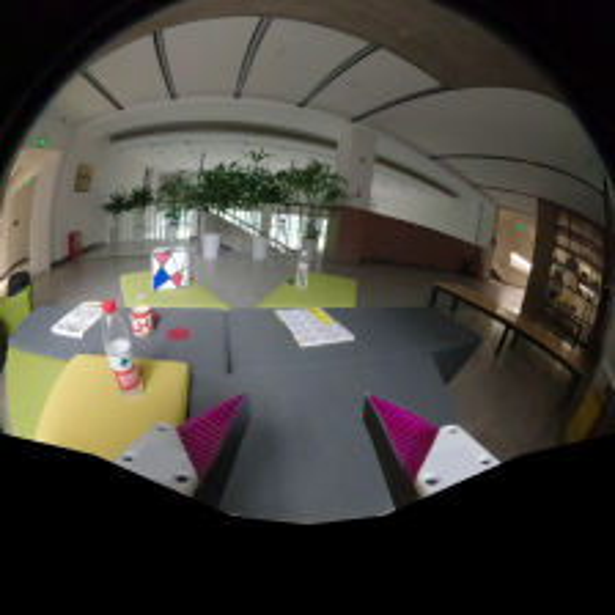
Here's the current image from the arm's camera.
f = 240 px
Give a pixel on a red label, and its distance along the optical axis in m.
Answer: [127, 380], 0.38 m
how far away is the point at [179, 207] from the camera in this shot
Measure in m.
Answer: 5.30
